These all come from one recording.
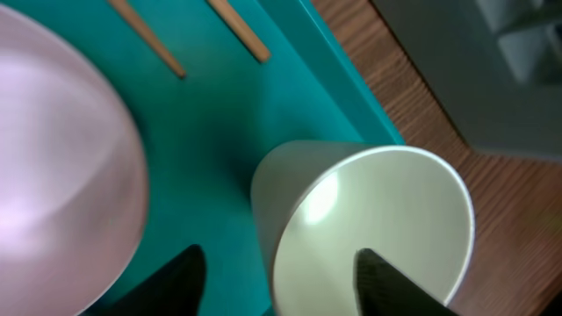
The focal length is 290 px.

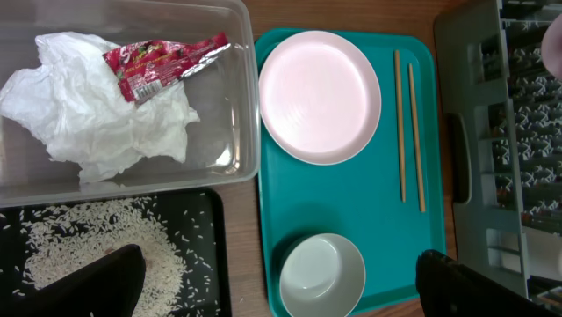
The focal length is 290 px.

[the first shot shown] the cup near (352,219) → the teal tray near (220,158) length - 80 millimeters.
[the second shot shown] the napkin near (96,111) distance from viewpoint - 315 millimeters.
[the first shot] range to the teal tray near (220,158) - 159 millimeters.
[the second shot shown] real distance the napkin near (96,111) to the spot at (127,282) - 294 millimeters.
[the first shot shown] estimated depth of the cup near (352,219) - 154 millimeters.
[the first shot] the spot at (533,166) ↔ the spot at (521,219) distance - 45 millimeters.
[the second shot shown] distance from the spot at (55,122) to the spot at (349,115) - 369 millimeters.
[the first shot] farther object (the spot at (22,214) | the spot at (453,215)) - The spot at (22,214).
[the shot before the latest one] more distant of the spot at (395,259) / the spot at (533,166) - The spot at (533,166).
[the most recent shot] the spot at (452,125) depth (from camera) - 483 millimeters.
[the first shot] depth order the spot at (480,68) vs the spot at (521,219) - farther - The spot at (521,219).
